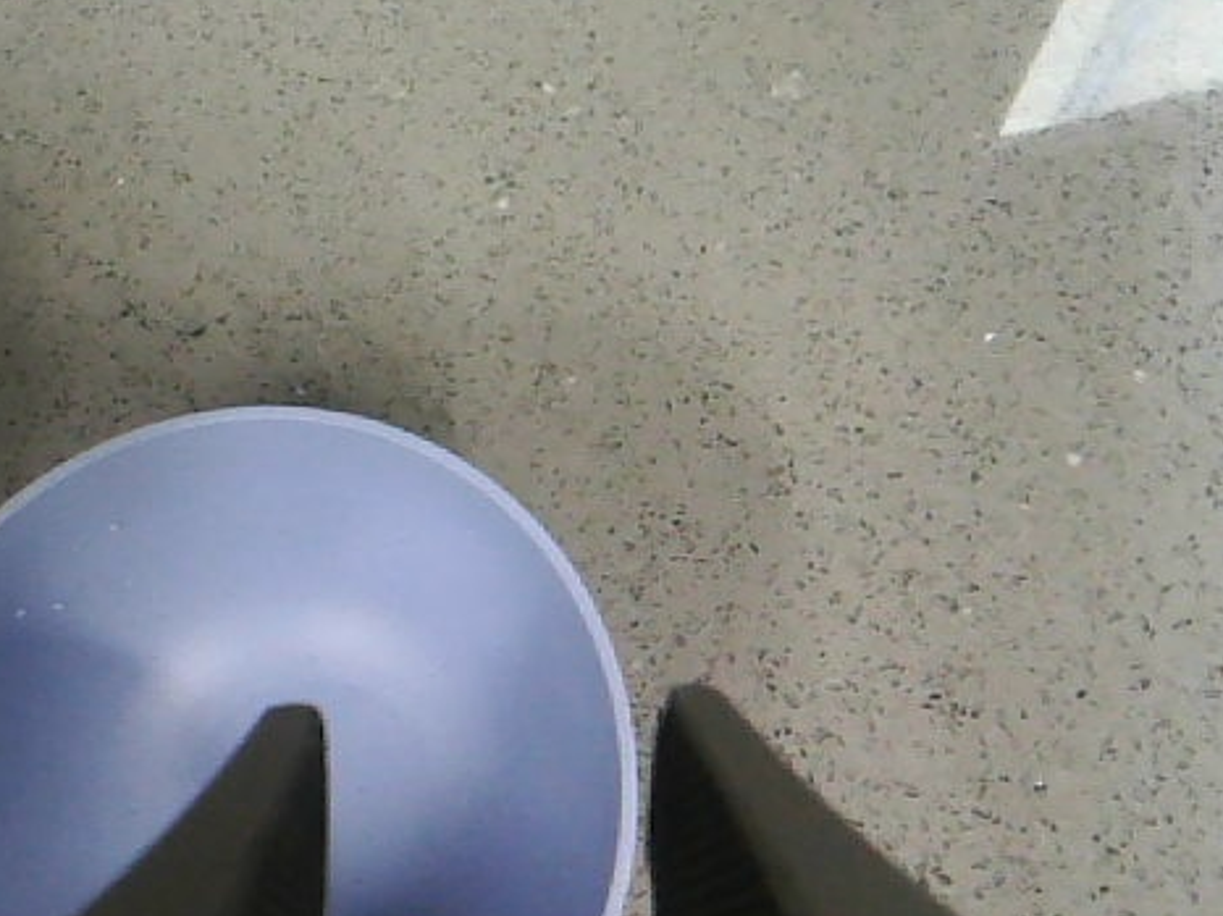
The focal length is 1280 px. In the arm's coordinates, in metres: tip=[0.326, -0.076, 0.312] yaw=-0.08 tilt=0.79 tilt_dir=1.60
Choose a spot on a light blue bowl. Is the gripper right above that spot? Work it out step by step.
Light blue bowl: pixel (221, 565)
Where the gripper would land: (584, 906)
Error right in the picture ≈ -0.083 m
Error up in the picture ≈ 0.081 m
Picture right, in the arm's axes = (cos(yaw), sin(yaw)) = (cos(-0.08), sin(-0.08)) = (0.997, -0.080)
Picture up, in the arm's axes = (-sin(yaw), cos(yaw)) = (0.080, 0.997)
Move = error right * picture right + error up * picture up = -0.083 * (0.997, -0.080) + 0.081 * (0.080, 0.997) = (-0.076, 0.087) m
Target = tip + move = (0.326, -0.076) + (-0.076, 0.087) = (0.250, 0.011) m
Distance to move = sqrt((-0.076)^2 + 0.087^2) = 0.116 m
Lined up (within 0.02 m)? 0.116 >= 0.02, so no
